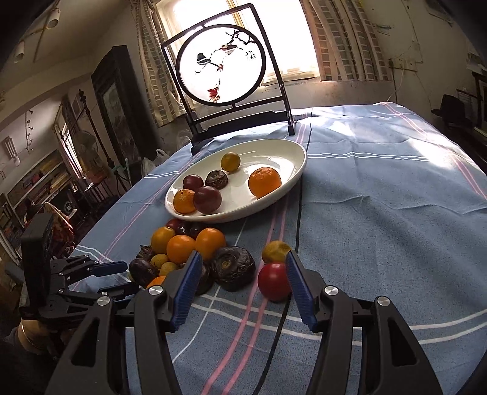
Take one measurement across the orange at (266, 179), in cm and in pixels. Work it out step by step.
True span ≈ 4.5 cm
Edge pixels: (249, 188), (278, 173)
Span in pixels = √((278 - 249)² + (188 - 173)²) = 33 px
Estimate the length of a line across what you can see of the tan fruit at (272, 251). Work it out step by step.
True span ≈ 2.5 cm
Edge pixels: (262, 252), (289, 251)
Span in pixels = √((289 - 262)² + (252 - 251)²) = 27 px
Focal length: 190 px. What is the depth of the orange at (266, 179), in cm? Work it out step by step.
Depth = focal length · true span / span in pixels = 190 · 4.5 / 33 = 25.9 cm
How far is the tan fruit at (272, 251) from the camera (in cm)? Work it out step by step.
Depth = focal length · true span / span in pixels = 190 · 2.5 / 27 = 17.6 cm
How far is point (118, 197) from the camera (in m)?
2.382
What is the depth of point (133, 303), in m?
0.064
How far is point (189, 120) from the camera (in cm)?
61.2
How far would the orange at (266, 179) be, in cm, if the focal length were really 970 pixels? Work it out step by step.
Depth = focal length · true span / span in pixels = 970 · 4.5 / 33 = 132.3 cm
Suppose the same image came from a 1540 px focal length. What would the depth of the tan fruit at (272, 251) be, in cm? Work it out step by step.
Depth = focal length · true span / span in pixels = 1540 · 2.5 / 27 = 142.6 cm
